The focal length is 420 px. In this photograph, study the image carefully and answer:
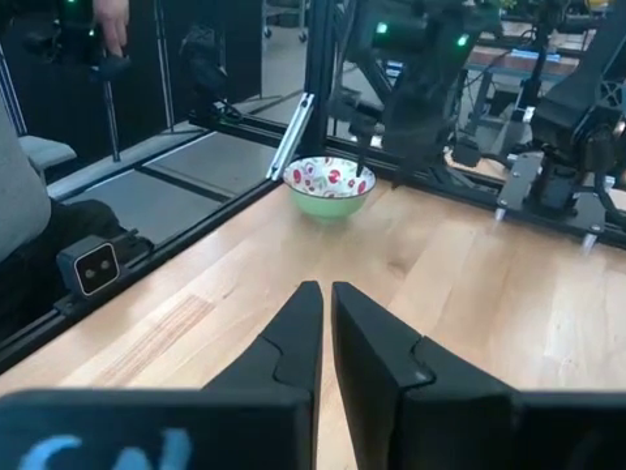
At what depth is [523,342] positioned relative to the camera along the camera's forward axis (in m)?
0.46

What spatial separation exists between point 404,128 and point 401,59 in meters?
0.07

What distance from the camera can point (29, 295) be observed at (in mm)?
444

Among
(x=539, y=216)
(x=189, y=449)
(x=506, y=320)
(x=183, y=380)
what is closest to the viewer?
(x=189, y=449)

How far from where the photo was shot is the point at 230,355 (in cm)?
39.5

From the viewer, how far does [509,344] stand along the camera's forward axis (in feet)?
1.49

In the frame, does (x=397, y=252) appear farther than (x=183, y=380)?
Yes

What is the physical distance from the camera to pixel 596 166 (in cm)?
55.3

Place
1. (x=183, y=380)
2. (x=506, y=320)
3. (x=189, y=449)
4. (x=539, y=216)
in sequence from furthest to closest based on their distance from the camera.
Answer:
1. (x=539, y=216)
2. (x=506, y=320)
3. (x=183, y=380)
4. (x=189, y=449)

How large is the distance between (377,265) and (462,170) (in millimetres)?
316

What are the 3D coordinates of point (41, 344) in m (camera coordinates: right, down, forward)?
(-0.254, 0.102, 0.378)

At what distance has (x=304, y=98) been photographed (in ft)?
2.52

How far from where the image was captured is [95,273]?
0.42 meters

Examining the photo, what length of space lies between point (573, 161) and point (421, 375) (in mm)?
595

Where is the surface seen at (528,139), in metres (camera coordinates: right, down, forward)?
(0.284, -0.127, 0.589)

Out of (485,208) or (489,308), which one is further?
(485,208)

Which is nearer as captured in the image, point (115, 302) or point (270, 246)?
point (115, 302)

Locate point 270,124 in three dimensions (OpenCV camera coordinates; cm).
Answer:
(-9.1, -23.3, 90.6)

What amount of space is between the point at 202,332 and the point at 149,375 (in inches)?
2.71

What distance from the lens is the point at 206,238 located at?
571 mm

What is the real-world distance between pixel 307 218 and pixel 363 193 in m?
0.10

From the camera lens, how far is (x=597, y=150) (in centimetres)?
54.1

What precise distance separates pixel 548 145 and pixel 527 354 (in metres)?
0.28
